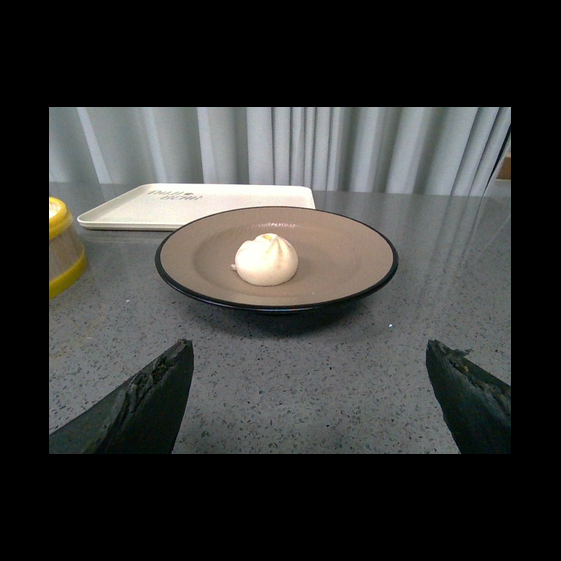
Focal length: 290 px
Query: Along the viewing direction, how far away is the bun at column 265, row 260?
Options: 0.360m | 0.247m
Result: 0.247m
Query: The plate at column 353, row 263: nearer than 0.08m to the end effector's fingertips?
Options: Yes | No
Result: No
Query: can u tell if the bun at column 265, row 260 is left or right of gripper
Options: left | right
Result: left
